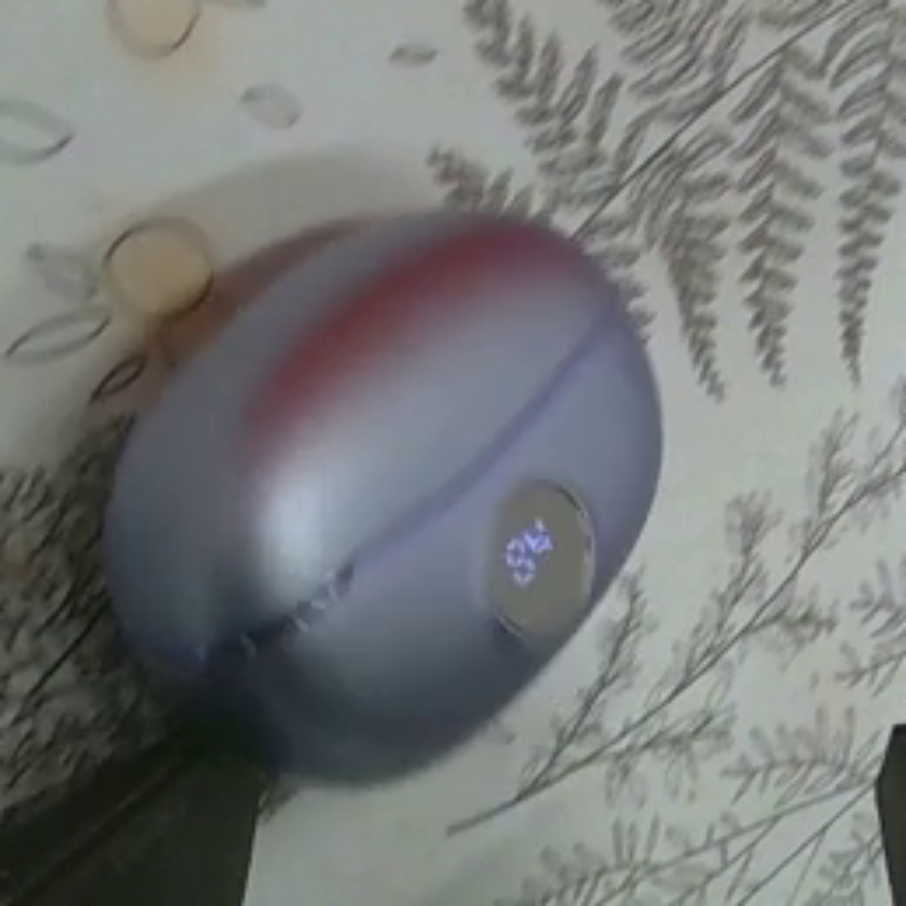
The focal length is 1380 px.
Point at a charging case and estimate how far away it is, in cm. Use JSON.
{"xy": [376, 505], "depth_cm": 12.1}
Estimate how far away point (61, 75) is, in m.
0.12
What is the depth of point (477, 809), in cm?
17.9
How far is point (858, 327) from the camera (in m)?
0.21
